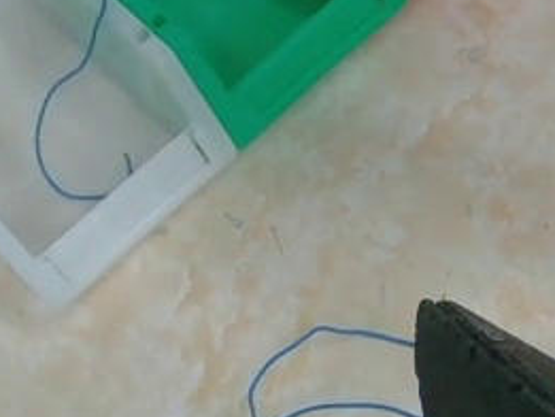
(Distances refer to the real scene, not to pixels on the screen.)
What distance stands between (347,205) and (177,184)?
0.294ft

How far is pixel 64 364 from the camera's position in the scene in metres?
0.449

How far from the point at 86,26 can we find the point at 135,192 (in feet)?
0.325

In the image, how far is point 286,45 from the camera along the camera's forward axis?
45.6 cm

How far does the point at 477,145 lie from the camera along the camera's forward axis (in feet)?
1.597

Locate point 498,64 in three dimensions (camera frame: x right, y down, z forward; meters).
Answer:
(0.113, -0.075, 0.502)

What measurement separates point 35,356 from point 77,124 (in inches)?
5.01

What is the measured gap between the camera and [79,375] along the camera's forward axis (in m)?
0.447

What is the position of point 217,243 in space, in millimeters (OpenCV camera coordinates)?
(-32, 18, 470)

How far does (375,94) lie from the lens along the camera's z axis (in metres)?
0.498

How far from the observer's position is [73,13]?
473mm

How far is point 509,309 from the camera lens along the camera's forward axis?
45.8 cm

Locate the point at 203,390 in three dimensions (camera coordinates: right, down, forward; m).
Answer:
(-0.037, 0.088, 0.445)

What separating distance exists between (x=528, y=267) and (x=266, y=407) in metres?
0.143

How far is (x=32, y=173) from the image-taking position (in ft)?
1.579

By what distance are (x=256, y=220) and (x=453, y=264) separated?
99 mm

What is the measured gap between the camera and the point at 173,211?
0.476 metres

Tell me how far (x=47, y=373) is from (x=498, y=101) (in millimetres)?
269
